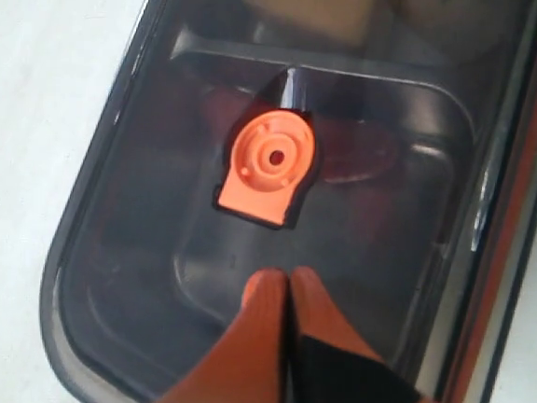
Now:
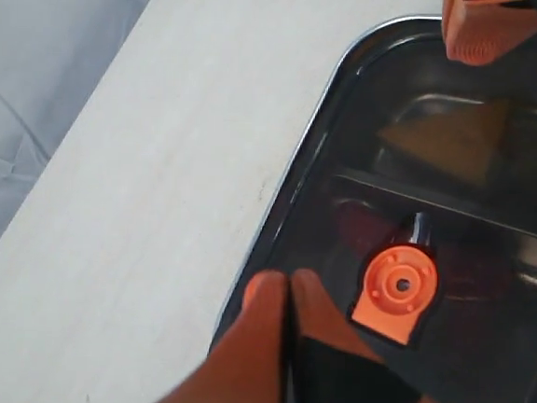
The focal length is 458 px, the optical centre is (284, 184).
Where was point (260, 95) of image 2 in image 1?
out of view
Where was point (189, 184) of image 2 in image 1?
[13, 76]
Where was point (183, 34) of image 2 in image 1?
out of view
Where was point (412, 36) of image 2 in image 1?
out of view
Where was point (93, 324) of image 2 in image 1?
out of view
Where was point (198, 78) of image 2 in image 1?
out of view
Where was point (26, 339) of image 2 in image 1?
out of view
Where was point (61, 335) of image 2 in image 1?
out of view
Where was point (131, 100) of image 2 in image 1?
out of view
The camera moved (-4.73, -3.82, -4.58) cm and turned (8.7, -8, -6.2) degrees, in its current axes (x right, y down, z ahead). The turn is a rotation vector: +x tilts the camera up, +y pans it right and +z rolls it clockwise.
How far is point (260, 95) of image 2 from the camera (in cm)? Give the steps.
In image 1: out of view, so can't triangulate
Depth by eye ≈ 37.2 cm
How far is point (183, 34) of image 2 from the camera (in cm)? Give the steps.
In image 1: out of view, so can't triangulate
Depth by eye ≈ 46.2 cm
